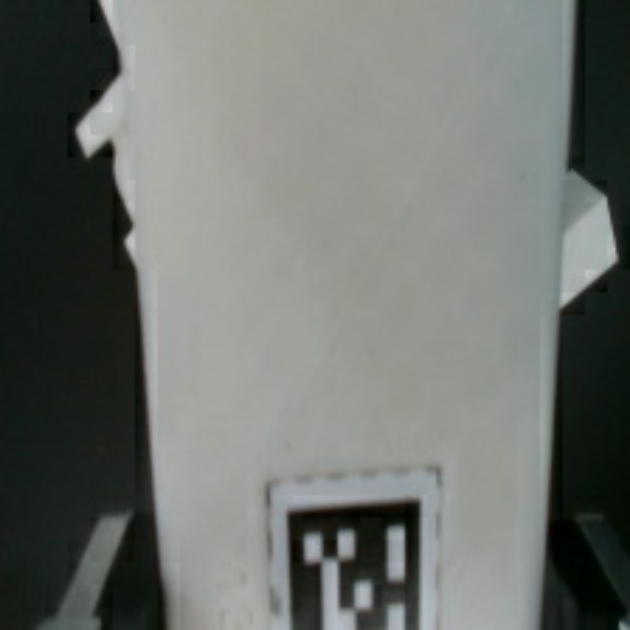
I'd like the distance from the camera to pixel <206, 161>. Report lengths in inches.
2.3 inches

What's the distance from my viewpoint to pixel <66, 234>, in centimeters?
23.4 centimeters

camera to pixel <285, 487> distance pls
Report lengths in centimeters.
6.4 centimeters

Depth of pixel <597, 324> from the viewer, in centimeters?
24.9 centimeters

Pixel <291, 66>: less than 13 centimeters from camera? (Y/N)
Y

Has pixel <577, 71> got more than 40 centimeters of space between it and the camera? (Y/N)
N

